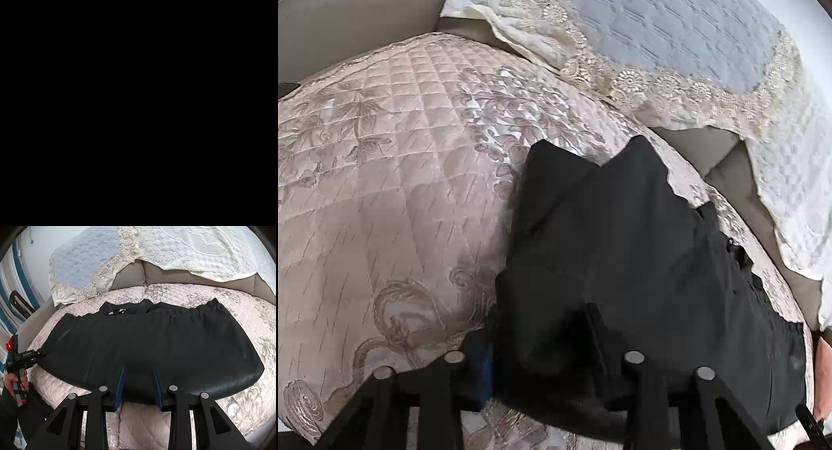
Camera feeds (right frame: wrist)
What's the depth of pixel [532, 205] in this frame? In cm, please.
About 15.1cm.
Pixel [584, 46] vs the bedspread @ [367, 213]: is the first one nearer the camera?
No.
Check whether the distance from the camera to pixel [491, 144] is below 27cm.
Yes.
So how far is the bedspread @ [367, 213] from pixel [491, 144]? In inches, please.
About 4.4in.
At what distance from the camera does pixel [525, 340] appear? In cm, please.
About 9.1cm.
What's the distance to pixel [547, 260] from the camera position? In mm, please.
About 122mm.
